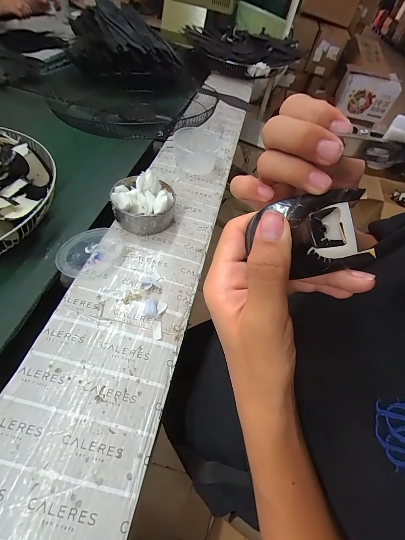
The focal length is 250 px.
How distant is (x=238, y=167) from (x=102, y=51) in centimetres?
100.9

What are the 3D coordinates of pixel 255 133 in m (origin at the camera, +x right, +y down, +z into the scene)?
(0.337, -0.871, 1.567)

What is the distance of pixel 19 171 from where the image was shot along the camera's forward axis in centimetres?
45.7

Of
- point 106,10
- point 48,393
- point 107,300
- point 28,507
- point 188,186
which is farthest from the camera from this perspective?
point 106,10

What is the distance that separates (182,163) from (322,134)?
0.542 m

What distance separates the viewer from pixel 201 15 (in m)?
1.271

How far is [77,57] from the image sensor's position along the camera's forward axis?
91.1cm

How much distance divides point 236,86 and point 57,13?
2.807ft

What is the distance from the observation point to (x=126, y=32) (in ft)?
3.019

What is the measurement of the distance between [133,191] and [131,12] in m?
1.033

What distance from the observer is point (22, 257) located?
426mm

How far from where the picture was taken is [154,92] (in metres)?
0.925

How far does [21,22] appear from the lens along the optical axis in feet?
3.346

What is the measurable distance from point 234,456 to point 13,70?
1271 millimetres

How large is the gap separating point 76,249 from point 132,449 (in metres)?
0.328

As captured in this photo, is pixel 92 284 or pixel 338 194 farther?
pixel 92 284

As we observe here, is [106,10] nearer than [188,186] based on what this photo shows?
No

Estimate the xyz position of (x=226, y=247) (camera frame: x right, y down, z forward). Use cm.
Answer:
(1.5, -1.4, 15.6)

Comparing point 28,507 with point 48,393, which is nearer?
point 28,507

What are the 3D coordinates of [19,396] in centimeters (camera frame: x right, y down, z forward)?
(-22.5, 15.5, 30.2)

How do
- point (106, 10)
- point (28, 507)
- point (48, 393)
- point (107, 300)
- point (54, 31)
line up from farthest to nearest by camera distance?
1. point (54, 31)
2. point (106, 10)
3. point (107, 300)
4. point (48, 393)
5. point (28, 507)

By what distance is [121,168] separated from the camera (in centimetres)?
66.8

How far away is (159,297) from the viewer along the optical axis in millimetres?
405
